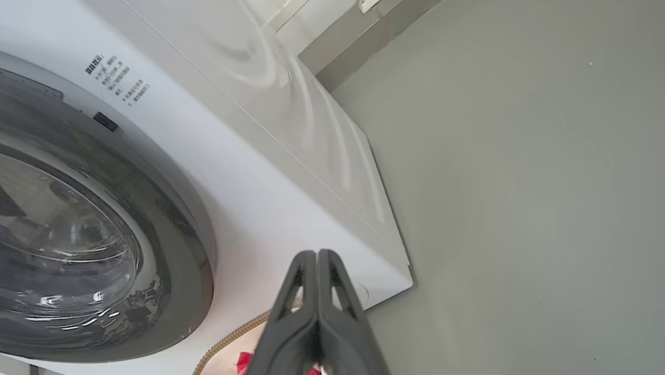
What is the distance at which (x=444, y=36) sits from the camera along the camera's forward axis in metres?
0.947

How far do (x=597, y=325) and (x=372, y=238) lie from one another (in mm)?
265

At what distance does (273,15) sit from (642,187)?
3.422ft

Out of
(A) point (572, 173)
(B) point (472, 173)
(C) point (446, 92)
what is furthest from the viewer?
(C) point (446, 92)

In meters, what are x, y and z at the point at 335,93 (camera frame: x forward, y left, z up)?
(1.158, -0.009, 0.282)

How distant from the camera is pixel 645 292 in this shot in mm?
397

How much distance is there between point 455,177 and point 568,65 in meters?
0.253

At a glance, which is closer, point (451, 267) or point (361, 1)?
point (451, 267)

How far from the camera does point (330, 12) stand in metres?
1.220

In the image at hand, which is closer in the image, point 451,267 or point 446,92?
point 451,267

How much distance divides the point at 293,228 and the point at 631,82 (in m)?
0.512

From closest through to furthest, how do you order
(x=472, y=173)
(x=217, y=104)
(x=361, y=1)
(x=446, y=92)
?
(x=217, y=104) → (x=472, y=173) → (x=446, y=92) → (x=361, y=1)

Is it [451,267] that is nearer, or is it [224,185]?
[224,185]

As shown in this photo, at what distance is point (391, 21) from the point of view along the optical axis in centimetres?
108.1

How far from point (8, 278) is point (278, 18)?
97.4 cm

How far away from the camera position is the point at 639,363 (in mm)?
366

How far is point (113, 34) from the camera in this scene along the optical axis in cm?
30.6

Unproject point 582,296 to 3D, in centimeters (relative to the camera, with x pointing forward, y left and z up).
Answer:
(43.2, -27.8, -12.2)

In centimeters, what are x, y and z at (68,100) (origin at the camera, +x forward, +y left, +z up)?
(33.3, 24.4, 8.1)

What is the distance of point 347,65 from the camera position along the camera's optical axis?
1135mm

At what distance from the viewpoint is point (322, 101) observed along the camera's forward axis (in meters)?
0.730

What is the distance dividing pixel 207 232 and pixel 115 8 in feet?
0.815

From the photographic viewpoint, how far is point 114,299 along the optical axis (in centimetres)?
49.7
